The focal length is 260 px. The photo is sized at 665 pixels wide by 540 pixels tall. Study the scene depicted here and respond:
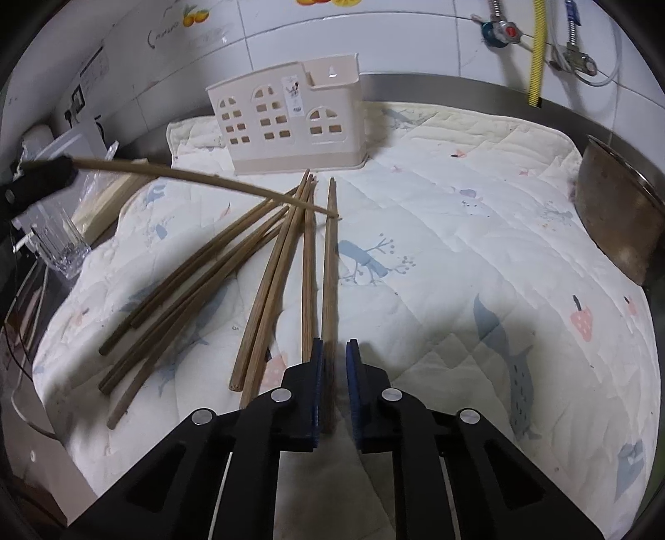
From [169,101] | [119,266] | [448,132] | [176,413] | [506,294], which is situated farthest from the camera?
[169,101]

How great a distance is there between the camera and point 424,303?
0.490 ft

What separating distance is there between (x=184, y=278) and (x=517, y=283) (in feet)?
0.872

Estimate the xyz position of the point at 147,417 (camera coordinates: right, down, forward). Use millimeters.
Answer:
(-121, 88, 117)

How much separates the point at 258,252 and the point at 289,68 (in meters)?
0.200

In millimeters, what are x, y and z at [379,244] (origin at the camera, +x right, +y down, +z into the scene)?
(36, -29, 190)

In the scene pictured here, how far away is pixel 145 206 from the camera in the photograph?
0.332m

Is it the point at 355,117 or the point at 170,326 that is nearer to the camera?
the point at 170,326

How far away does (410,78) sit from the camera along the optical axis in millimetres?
263

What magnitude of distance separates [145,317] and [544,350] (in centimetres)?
29.7

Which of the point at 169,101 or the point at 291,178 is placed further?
the point at 169,101

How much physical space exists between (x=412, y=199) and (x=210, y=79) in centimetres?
43.8

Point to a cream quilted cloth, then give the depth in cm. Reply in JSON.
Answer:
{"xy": [478, 258], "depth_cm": 16.7}

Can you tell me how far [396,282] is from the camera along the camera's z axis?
0.164 metres

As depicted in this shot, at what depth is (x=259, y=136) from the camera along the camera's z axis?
0.900 feet

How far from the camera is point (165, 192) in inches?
13.61

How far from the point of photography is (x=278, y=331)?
15.2cm

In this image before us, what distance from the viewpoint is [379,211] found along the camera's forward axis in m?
0.219
